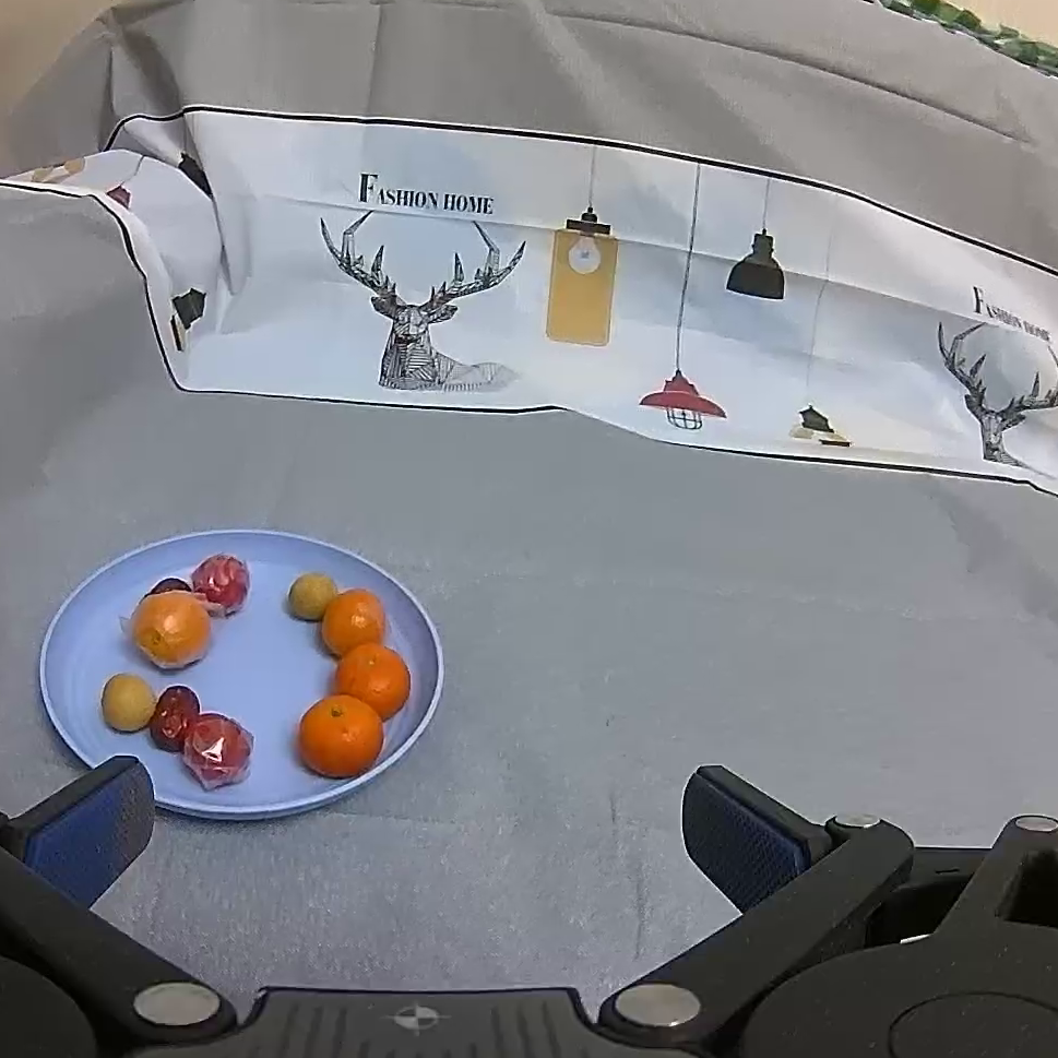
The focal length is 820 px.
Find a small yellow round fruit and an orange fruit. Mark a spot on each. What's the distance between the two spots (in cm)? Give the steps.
Small yellow round fruit: pixel (127, 703), depth: about 36.5 cm
Orange fruit: pixel (339, 728), depth: about 35.8 cm
Offset in the image plane: about 10.2 cm
Depth offset = 36.5 - 35.8 = 0.7 cm
Straight-line distance = sqrt(offset in the image plane^2 + depth offset^2) = sqrt(10.2^2 + 0.7^2) = 10.2 cm
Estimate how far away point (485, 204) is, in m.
0.72
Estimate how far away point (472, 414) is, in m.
0.67
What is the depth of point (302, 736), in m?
0.36
